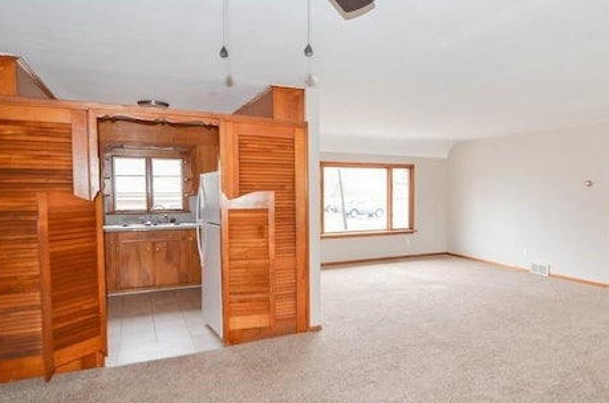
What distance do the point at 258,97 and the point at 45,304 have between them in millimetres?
2632

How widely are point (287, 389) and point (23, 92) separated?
3.14 m

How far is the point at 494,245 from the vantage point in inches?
284

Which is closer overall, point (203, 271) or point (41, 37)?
point (41, 37)

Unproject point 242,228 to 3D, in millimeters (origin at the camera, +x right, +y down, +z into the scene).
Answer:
(-546, 248, 3717)

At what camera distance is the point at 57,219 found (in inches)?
121

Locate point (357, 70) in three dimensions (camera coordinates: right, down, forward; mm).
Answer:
(452, -1083, 3306)

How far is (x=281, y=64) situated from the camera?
10.7ft

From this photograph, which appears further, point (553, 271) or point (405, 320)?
point (553, 271)

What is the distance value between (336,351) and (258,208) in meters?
1.45

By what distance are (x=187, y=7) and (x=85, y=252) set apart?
2045 mm

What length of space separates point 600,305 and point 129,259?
20.1 feet

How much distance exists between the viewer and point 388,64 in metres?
3.11

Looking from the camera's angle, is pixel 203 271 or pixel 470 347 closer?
pixel 470 347

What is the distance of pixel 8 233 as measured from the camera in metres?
3.16

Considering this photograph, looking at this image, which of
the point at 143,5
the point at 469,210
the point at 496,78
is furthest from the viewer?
the point at 469,210

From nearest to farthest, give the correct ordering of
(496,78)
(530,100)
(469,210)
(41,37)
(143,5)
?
(143,5) < (41,37) < (496,78) < (530,100) < (469,210)

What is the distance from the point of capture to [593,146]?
5.45 m

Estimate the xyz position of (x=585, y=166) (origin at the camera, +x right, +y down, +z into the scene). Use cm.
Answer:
(419, -52, 555)

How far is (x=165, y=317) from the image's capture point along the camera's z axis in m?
4.71

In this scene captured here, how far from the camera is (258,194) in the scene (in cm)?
372

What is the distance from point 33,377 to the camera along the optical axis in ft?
10.7

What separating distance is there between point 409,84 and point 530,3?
1647mm
